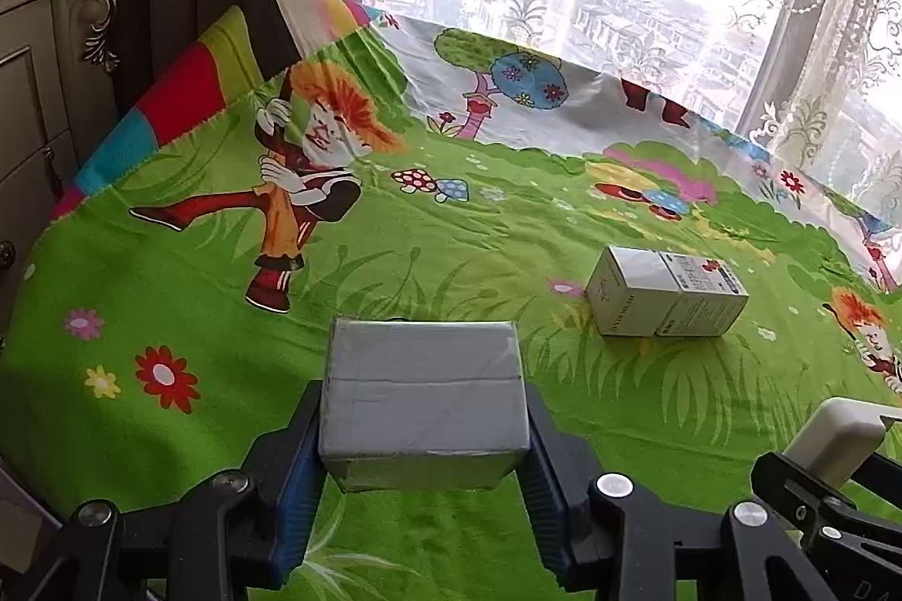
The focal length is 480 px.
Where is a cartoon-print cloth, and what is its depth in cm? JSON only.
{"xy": [467, 568], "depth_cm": 16.3}
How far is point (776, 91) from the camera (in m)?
0.518
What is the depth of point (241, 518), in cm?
6.8
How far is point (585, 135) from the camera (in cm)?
52.8
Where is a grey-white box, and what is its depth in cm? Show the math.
Position in the image: (421, 402)
Endpoints: (320, 405), (527, 405)
Span in pixels = 527 - 320 = 207 px
Actual span ≈ 4.3 cm
Depth = focal length * actual span / span in pixels = 480 * 4.3 / 207 = 10.0 cm
